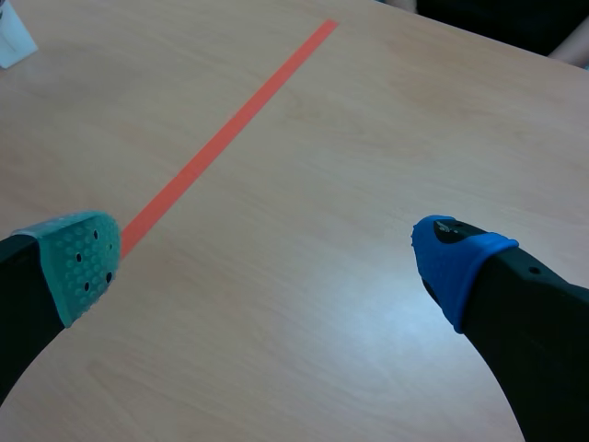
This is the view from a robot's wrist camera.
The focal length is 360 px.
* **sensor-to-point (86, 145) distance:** 39 centimeters
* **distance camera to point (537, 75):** 51 centimeters
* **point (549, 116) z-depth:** 46 centimeters
